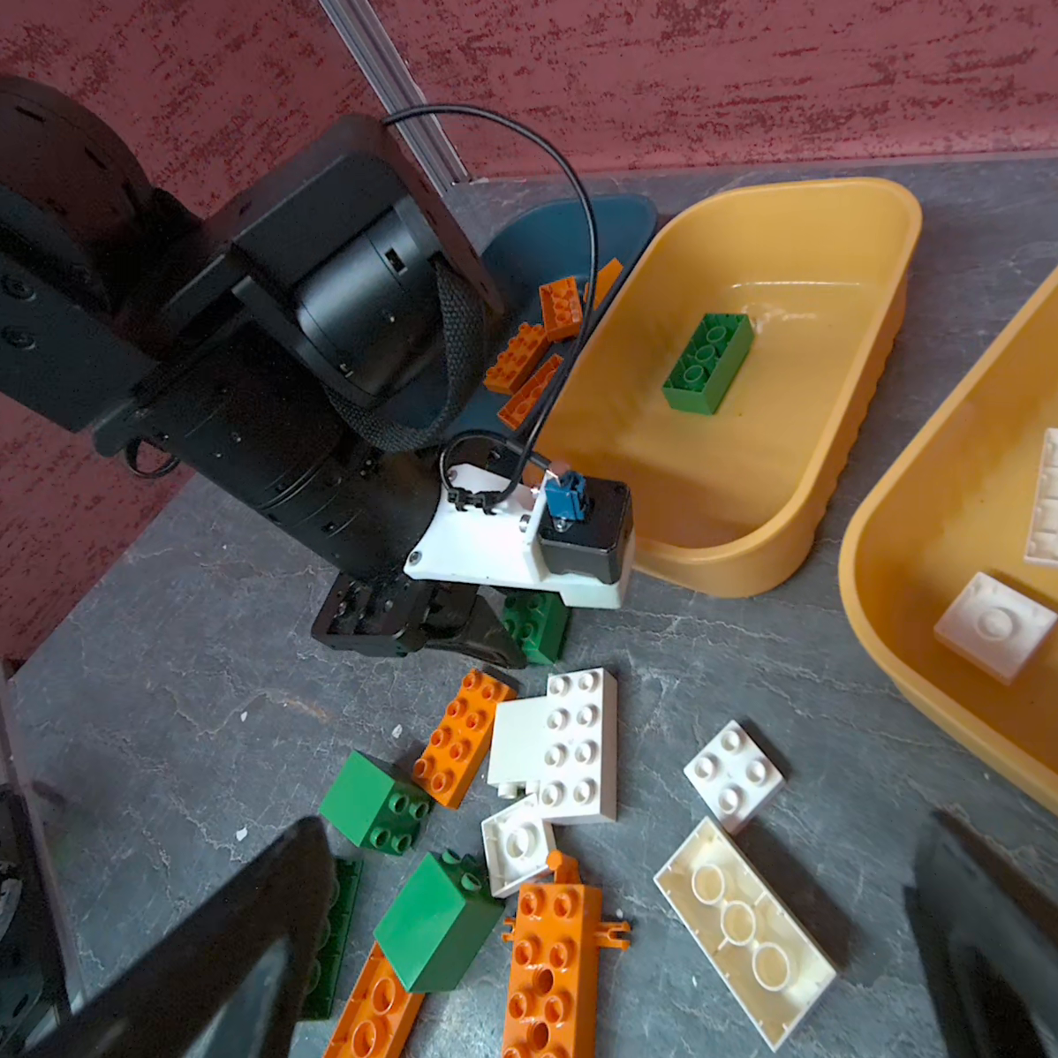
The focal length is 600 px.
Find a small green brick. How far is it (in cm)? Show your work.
Pixel: (377, 807)
Edges: (334, 782), (417, 833)
Apparent size = sqrt((417 - 334)**2 + (833 - 782)**2) = 97 px
True size ~ 5.0 cm
Distance from the camera = focal length * true size / apparent size = 600 * 5.0 / 97 = 30.9 cm
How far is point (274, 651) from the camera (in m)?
0.440
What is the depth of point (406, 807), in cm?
30.6
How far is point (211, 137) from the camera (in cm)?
62.9
